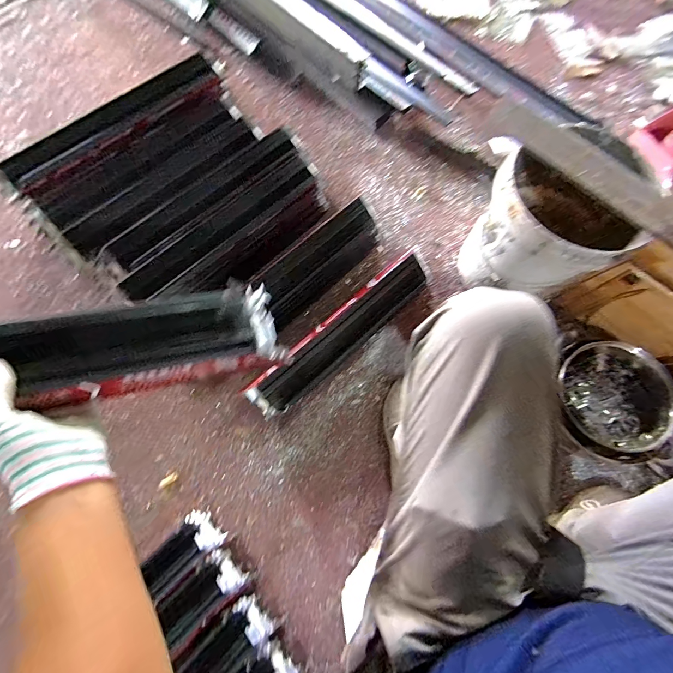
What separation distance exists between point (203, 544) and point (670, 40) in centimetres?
222.3

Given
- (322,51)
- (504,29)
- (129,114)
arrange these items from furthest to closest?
(504,29) > (322,51) > (129,114)

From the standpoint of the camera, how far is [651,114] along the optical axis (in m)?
1.174

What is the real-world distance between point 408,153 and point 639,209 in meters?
0.682

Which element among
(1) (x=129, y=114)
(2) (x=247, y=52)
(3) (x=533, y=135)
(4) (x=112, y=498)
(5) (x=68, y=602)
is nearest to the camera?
(5) (x=68, y=602)

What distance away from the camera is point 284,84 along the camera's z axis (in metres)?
1.162

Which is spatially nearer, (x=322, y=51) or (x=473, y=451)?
(x=473, y=451)

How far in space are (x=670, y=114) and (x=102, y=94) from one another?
188.2 centimetres

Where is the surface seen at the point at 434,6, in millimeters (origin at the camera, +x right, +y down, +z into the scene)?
(390, -1310, 1337)

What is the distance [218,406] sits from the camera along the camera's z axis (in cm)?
80.7

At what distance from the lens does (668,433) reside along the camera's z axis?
705mm

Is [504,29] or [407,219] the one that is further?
[504,29]

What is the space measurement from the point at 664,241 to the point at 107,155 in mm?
1197

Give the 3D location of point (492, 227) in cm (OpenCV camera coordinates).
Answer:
(33.8, -23.6, 73.0)

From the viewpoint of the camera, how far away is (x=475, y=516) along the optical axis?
0.288 meters

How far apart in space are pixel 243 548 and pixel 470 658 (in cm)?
57.3

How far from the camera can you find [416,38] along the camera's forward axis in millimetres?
1249

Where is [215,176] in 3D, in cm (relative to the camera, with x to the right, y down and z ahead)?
(-29.8, -39.2, 82.9)

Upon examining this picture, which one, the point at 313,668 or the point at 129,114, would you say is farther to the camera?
the point at 129,114

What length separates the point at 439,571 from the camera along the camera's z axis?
0.297m

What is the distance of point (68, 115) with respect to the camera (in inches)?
44.39

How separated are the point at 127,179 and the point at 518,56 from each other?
1411mm

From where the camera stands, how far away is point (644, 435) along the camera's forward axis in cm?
76.1
